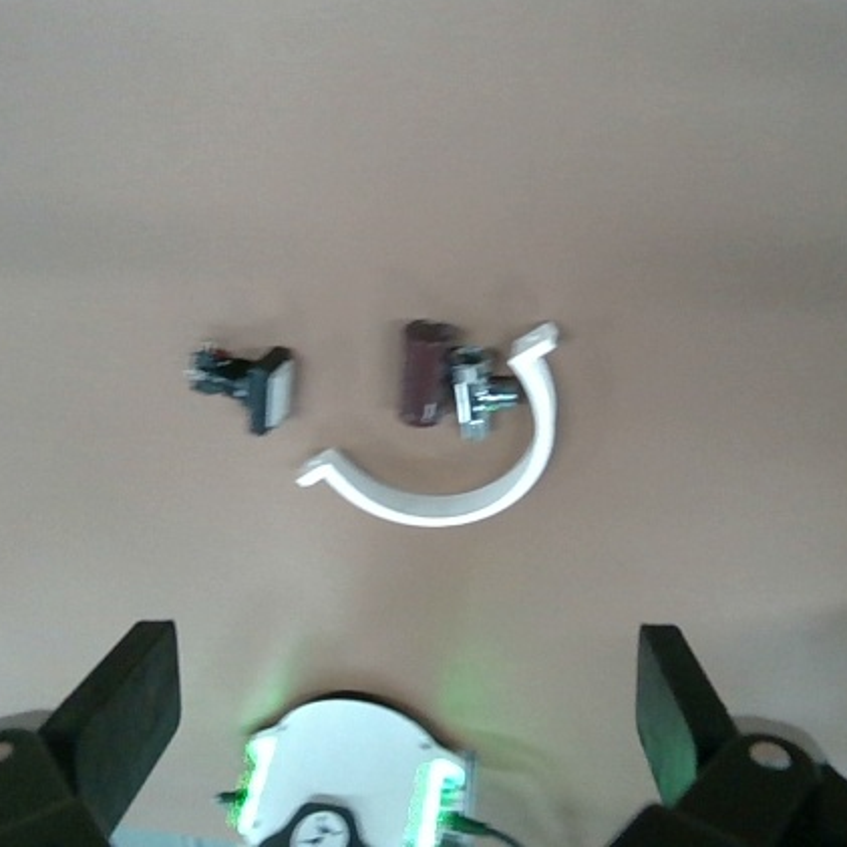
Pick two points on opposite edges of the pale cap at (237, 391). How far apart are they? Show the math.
Actual size: about 6.2 cm
Endpoints: (196, 391), (292, 391)
Apparent size = 292 - 196 = 96 px
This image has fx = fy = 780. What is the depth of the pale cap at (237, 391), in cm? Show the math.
Distance from the camera = focal length * actual size / apparent size = 780 * 6.2 / 96 = 50.4 cm
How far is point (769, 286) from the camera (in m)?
0.441
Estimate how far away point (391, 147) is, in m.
0.427
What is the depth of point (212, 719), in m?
0.698
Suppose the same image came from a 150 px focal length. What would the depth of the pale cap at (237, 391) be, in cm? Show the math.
Distance from the camera = focal length * actual size / apparent size = 150 * 6.2 / 96 = 9.7 cm
